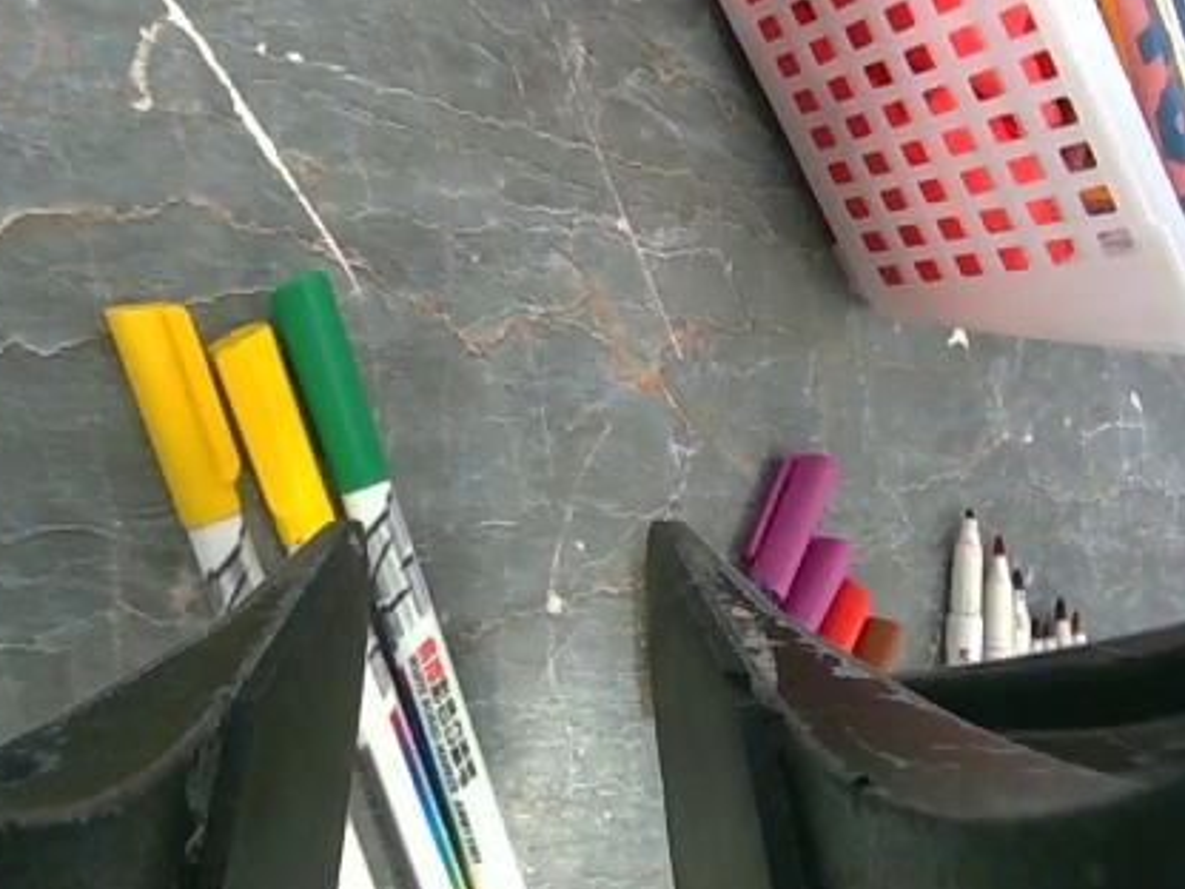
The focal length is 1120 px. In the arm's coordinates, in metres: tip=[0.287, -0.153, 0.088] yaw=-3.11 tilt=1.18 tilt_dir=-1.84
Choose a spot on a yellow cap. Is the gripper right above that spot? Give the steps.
Yellow cap: pixel (158, 349)
Going straight down, the gripper lands at: (272, 574)
Error right in the picture ≈ -0.028 m
Error up in the picture ≈ 0.038 m
Picture right, in the arm's axes = (cos(yaw), sin(yaw)) = (cos(-3.11), sin(-3.11)) = (-1.000, -0.032)
Picture up, in the arm's axes = (-sin(yaw), cos(yaw)) = (0.032, -1.000)
Move = error right × picture right + error up × picture up = -0.028 × (-1.000, -0.032) + 0.038 × (0.032, -1.000) = (0.029, -0.037) m
New position = tip + move = (0.287, -0.153) + (0.029, -0.037) = (0.316, -0.190) m
Length of the move = √(0.029² + (-0.037)²) = 0.047 m
Lined up (within 0.02 m)? 0.047 ≥ 0.02, so no
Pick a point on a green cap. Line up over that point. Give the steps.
Green cap: pixel (306, 309)
Going straight down, the gripper lands at: (272, 574)
Error right in the picture ≈ -0.001 m
Error up in the picture ≈ 0.048 m
Picture right, in the arm's axes = (cos(yaw), sin(yaw)) = (cos(-3.11), sin(-3.11)) = (-1.000, -0.032)
Picture up, in the arm's axes = (-sin(yaw), cos(yaw)) = (0.032, -1.000)
Move = error right × picture right + error up × picture up = -0.001 × (-1.000, -0.032) + 0.048 × (0.032, -1.000) = (0.003, -0.048) m
New position = tip + move = (0.287, -0.153) + (0.003, -0.048) = (0.290, -0.201) m
Length of the move = √(0.003² + (-0.048)²) = 0.048 m
Lined up to begin with (within 0.02 m)? 0.048 ≥ 0.02, so no
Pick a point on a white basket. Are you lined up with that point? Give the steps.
White basket: pixel (912, 9)
Going straight down, the gripper lands at: (272, 574)
Error right in the picture ≈ 0.112 m
Error up in the picture ≈ 0.121 m
Picture right, in the arm's axes = (cos(yaw), sin(yaw)) = (cos(-3.11), sin(-3.11)) = (-1.000, -0.032)
Picture up, in the arm's axes = (-sin(yaw), cos(yaw)) = (0.032, -1.000)
Move = error right × picture right + error up × picture up = 0.112 × (-1.000, -0.032) + 0.121 × (0.032, -1.000) = (-0.108, -0.125) m
New position = tip + move = (0.287, -0.153) + (-0.108, -0.125) = (0.179, -0.278) m
Length of the move = √((-0.108)² + (-0.125)²) = 0.165 m
Lined up (within 0.02 m)? 0.165 ≥ 0.02, so no
